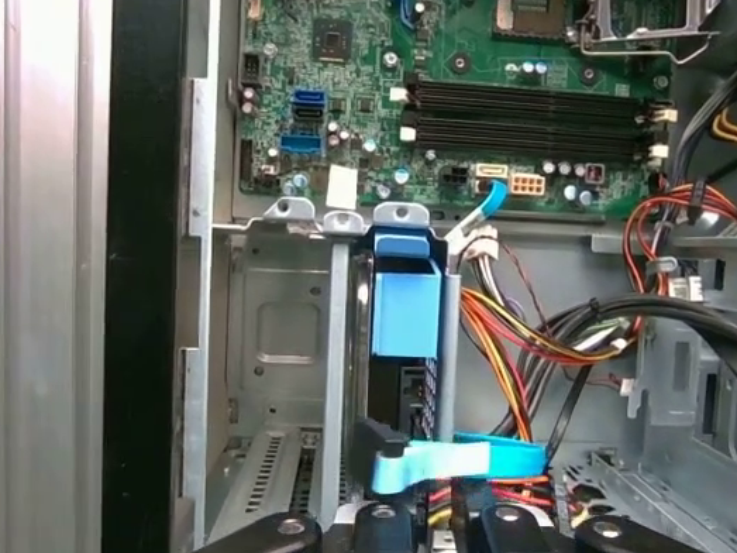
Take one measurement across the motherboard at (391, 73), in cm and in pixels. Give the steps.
Real size: about 24.6 cm
Endpoints: (240, 73), (670, 73)
Size in the image = 670 - 240 = 430 px
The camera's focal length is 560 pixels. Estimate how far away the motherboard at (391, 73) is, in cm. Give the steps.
Depth = focal length * real size / size in the image = 560 * 24.6 / 430 = 32.0 cm
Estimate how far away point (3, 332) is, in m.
0.320
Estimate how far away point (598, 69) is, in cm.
32.1
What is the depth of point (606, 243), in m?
0.332
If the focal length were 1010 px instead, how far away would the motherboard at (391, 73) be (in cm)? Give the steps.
Depth = focal length * real size / size in the image = 1010 * 24.6 / 430 = 57.8 cm
